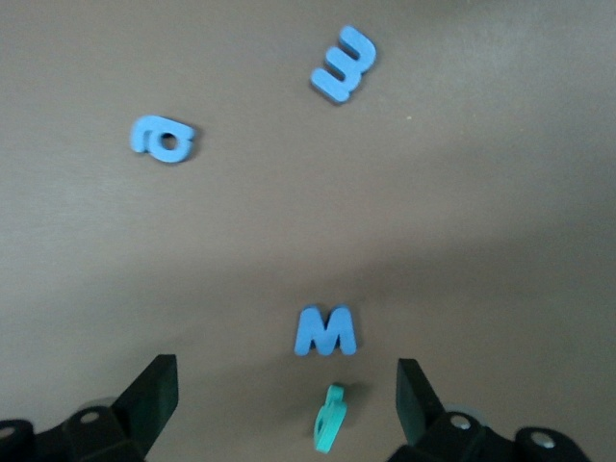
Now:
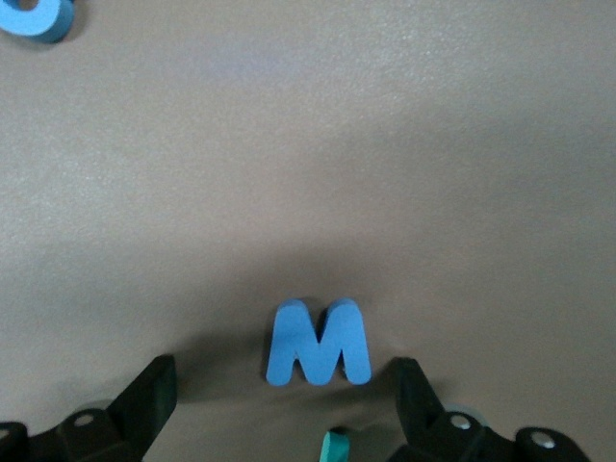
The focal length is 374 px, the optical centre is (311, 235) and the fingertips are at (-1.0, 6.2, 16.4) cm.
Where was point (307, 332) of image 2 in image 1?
[319, 323]
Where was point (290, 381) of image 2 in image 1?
[308, 353]
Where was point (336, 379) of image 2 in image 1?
[335, 352]
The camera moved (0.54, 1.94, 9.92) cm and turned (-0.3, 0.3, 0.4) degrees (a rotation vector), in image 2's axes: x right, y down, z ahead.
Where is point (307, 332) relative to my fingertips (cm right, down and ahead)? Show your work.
Same point in image 1: (319, 323)
Lens distortion: small, but the parallax is too slight for a reliable depth
Estimated depth ≈ 13.3 cm
Right of the camera = (x - centre x) * depth / focal length = (307 - 311) * 13.3 / 374 = -0.1 cm
Down from the camera = (y - centre y) * depth / focal length = (332 - 235) * 13.3 / 374 = 3.4 cm
From the fingertips = (right, down, depth) - fingertips = (-0.1, 3.4, 13.3) - (-1.0, 6.2, 16.4) = (0.9, -2.8, -3.1) cm
Would closing now pinch that exact spot? no
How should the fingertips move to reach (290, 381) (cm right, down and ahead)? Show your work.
Same point in image 1: (308, 353)
Lens distortion: small
Without the rotation = (308, 353) rotated by (0.3, -0.3, -0.4) degrees = (307, 351)
Shift in y = 351 - 381 = -30 px
Pixels from centre = 351 - 235 = 116 px
Depth = (focal length * move down - pixels from centre * move ahead) / shift = (374 * 1.94 - 116 * 9.92) / (-30) = (725.56 - 1150.72) / (-30) = -425.16 / (-30) = 14.2 cm
Right of the camera = (x - centre x) * depth / focal length = (290 - 311) * 14.2 / 374 = -0.8 cm
Down from the camera = (y - centre y) * depth / focal length = (381 - 235) * 14.2 / 374 = 5.5 cm
From the fingertips = (right, down, depth) - fingertips = (-0.8, 5.5, 14.2) - (-1.0, 6.2, 16.4) = (0.2, -0.7, -2.2) cm
Would closing now pinch that exact spot? yes
